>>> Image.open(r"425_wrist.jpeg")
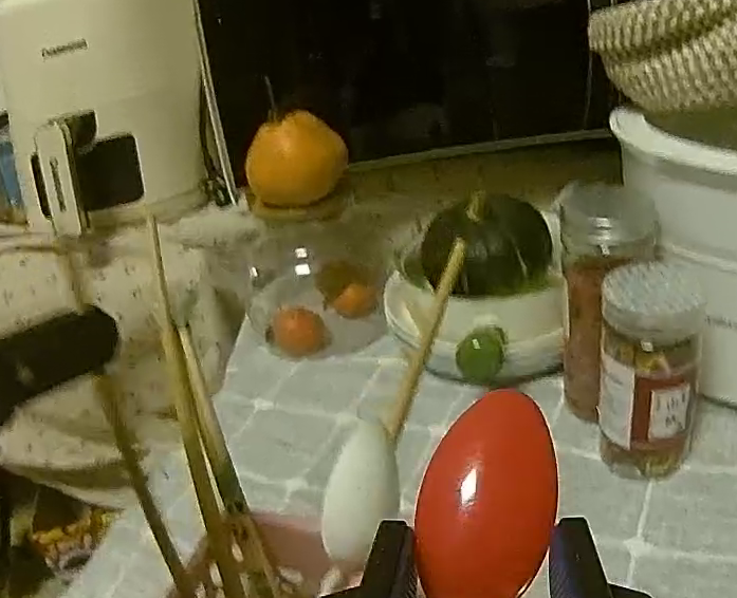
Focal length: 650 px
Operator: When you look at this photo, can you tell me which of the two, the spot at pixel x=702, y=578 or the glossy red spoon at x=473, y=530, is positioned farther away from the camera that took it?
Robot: The spot at pixel x=702, y=578.
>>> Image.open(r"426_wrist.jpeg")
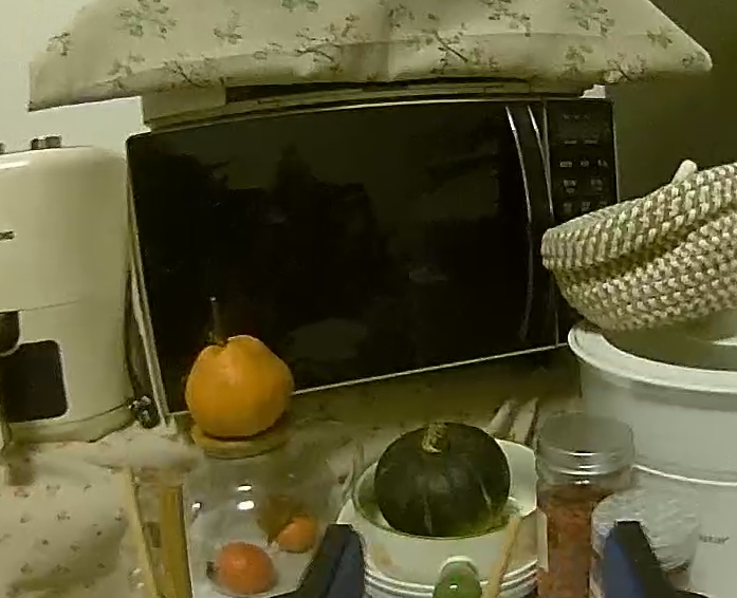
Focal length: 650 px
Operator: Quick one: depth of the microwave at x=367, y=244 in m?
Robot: 0.55 m.
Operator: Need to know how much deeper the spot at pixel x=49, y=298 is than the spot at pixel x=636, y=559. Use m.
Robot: 0.47 m.
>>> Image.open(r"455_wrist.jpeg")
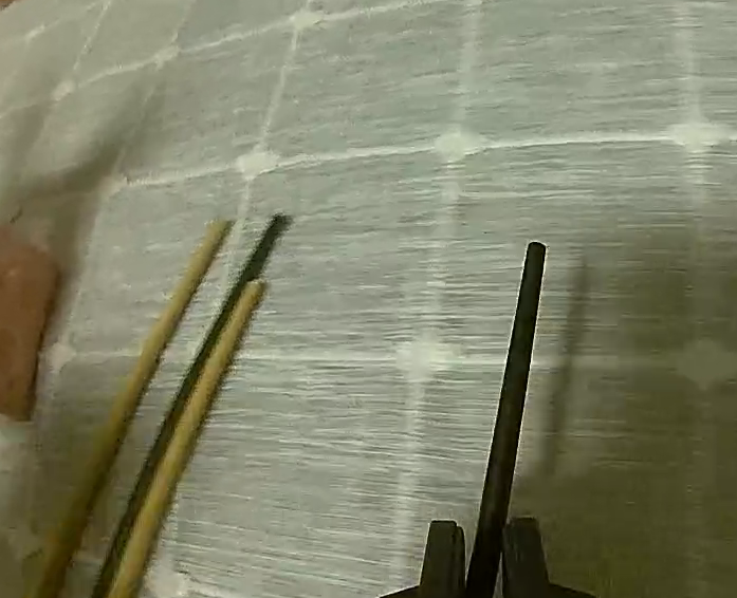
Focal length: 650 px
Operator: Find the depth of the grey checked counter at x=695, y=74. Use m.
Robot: 0.17 m.
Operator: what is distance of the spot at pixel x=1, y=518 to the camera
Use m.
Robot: 0.21 m.
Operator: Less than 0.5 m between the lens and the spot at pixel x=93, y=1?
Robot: Yes.
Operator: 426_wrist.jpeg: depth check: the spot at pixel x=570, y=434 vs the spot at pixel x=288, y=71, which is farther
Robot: The spot at pixel x=288, y=71.
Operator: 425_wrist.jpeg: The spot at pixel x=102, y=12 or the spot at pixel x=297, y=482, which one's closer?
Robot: The spot at pixel x=297, y=482.
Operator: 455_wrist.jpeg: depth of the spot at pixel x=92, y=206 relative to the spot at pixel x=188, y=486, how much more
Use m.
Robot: 0.07 m.
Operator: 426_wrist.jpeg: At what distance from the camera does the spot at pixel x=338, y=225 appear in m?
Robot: 0.55 m.
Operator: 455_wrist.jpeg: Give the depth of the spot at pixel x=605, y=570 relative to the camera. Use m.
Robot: 0.13 m.
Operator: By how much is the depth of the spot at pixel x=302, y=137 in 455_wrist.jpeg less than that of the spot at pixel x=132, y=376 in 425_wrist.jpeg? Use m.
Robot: 0.45 m.
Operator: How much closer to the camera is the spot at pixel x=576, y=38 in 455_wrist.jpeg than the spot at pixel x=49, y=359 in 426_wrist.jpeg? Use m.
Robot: 0.37 m.
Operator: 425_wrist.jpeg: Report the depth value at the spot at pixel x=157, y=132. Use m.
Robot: 0.64 m.
